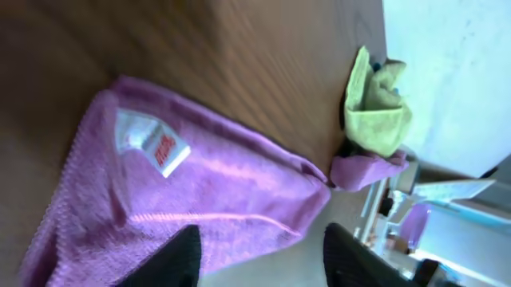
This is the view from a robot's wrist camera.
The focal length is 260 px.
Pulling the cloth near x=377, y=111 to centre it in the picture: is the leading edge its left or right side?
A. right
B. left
B.
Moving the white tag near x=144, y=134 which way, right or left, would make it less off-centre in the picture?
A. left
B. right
B.
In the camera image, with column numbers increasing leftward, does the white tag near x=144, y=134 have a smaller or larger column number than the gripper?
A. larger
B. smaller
A.
